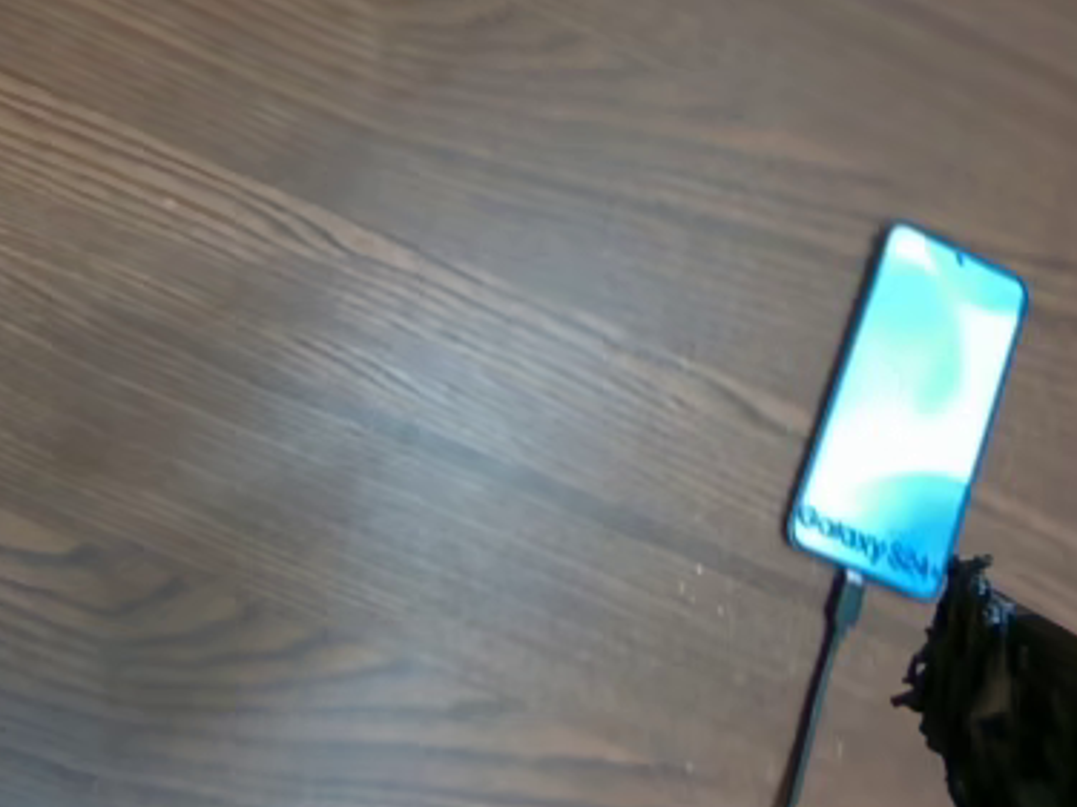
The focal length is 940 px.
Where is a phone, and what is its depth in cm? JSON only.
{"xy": [926, 354], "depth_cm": 42.2}
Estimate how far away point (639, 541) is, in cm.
39.9
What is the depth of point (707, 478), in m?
0.41
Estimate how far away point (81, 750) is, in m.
0.35
